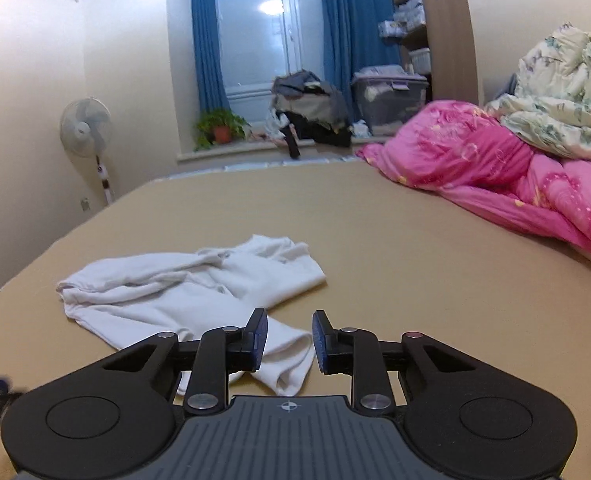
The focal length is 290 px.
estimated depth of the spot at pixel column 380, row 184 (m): 1.127
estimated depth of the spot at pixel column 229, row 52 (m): 2.484
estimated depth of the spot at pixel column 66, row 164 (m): 1.752
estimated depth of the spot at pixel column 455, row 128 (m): 0.966
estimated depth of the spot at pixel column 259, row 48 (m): 2.496
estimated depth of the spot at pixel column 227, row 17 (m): 2.331
